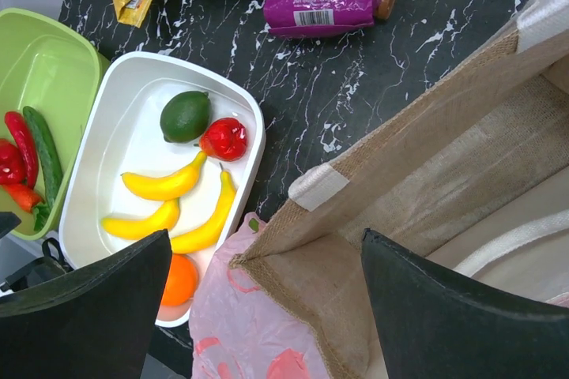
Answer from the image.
In the direction the gripper is pointing, how far off is the brown burlap bag at <439, 158>? Roughly is fine.

Around 224 mm.

Is the target, the brown burlap bag at <439, 158>, left or right of where the fingers are?

Right.

